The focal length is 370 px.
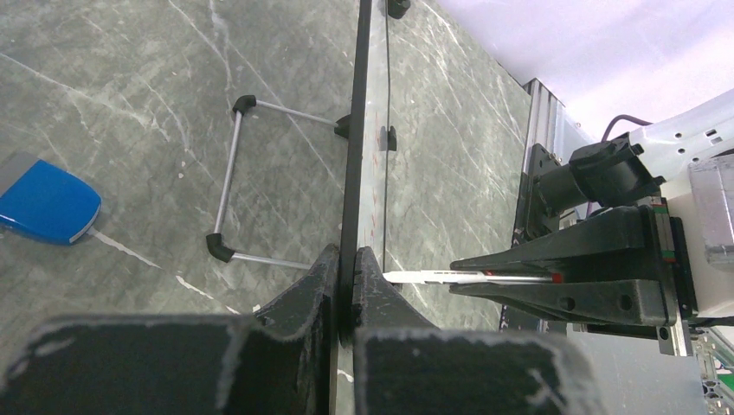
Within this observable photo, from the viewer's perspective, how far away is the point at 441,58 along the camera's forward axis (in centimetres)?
56.9

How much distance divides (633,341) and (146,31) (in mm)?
752

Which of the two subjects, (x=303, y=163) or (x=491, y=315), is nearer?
(x=303, y=163)

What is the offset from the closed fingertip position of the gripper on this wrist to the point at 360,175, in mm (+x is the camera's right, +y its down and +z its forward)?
(4, -31, -3)

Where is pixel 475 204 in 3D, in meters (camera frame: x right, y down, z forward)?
(0.143, -0.007, 0.485)

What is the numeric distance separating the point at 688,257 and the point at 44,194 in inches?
14.18

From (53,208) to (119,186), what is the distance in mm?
46

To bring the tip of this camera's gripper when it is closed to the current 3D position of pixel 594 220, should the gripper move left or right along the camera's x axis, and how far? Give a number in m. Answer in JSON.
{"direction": "right", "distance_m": 0.134}

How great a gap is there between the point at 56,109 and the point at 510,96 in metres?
0.62

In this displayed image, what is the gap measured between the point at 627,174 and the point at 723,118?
0.10 metres

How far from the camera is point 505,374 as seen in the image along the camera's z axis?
32 millimetres

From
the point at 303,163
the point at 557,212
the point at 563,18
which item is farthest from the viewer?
the point at 563,18

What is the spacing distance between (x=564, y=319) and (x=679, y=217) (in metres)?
0.09

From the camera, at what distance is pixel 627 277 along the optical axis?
7.81 inches

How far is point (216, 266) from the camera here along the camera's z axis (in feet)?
0.93

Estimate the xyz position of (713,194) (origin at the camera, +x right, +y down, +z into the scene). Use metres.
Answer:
(0.141, -0.006, 0.150)

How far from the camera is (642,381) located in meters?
0.55

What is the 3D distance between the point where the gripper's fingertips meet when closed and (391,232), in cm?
24.4

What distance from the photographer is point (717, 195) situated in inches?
5.86

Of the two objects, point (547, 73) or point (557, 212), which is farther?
point (547, 73)

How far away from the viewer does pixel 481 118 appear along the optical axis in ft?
1.87

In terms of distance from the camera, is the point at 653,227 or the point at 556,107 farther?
the point at 556,107

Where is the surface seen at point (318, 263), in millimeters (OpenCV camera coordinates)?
(-15, 17, 121)

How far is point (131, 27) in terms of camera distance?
1.025ft

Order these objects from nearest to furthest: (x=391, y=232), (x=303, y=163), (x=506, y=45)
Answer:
(x=303, y=163) < (x=391, y=232) < (x=506, y=45)

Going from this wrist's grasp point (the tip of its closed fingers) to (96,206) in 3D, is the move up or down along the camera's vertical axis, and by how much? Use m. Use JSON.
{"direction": "up", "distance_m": 0.020}

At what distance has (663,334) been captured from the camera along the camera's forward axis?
187 millimetres
